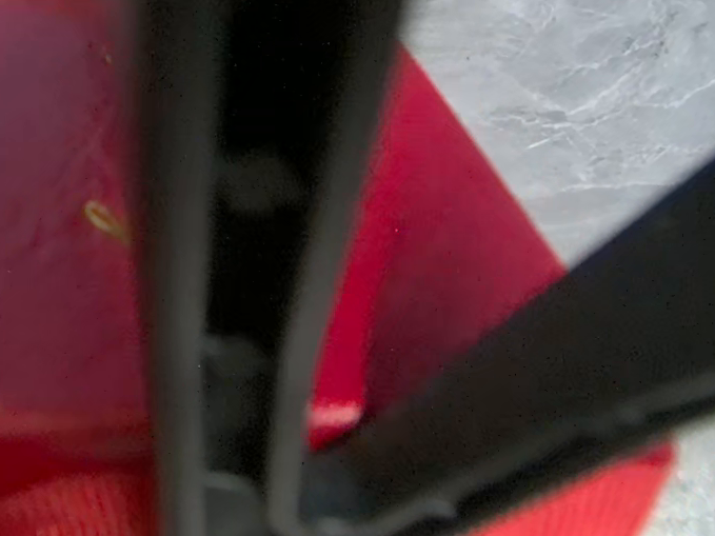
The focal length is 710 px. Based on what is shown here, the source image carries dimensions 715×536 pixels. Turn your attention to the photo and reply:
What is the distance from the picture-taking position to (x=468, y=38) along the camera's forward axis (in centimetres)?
34.8

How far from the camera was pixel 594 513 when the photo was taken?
7.4 cm

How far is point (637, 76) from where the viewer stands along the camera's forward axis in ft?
1.164

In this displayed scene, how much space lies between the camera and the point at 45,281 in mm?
64

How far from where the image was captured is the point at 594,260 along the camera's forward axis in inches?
2.10

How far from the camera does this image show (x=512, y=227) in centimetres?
8.1

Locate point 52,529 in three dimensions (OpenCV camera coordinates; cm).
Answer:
(-2.5, 2.0, 5.9)

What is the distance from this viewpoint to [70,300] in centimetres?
6.3

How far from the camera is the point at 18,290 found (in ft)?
0.205

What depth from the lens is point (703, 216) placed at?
1.98 inches
